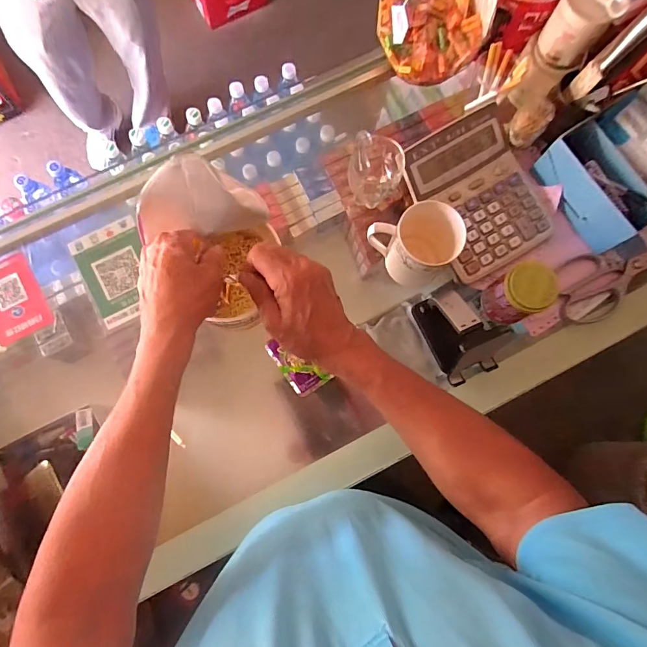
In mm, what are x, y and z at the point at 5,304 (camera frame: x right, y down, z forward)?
(-443, -22, 539)

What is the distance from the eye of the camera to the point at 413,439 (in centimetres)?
38.8

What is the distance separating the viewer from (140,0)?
1036 millimetres

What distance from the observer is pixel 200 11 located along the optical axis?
174.6cm

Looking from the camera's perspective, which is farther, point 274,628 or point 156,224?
point 156,224

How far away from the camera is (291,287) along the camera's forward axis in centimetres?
37.5

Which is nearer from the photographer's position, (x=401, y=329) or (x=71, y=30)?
(x=401, y=329)

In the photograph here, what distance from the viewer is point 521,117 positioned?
0.58 metres

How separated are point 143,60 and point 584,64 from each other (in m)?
1.08

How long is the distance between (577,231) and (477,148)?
179 millimetres

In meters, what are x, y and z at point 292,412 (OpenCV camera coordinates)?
(-0.060, 0.169, 0.720)

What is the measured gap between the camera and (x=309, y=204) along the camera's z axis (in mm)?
778

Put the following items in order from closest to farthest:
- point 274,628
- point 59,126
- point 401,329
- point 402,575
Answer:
1. point 274,628
2. point 402,575
3. point 401,329
4. point 59,126

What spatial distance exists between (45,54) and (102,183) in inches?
29.64

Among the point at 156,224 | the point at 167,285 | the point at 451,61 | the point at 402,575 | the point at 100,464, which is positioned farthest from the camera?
the point at 451,61

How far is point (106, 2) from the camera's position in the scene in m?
1.01

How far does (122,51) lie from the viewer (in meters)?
1.16

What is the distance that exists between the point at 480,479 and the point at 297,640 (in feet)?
0.71

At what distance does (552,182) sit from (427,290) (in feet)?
0.79

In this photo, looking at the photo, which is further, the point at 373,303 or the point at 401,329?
the point at 373,303

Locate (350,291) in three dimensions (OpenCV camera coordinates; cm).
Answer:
(5.3, -6.1, 88.7)

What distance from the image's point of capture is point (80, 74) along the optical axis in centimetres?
113.3

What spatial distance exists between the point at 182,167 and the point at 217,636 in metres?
0.40
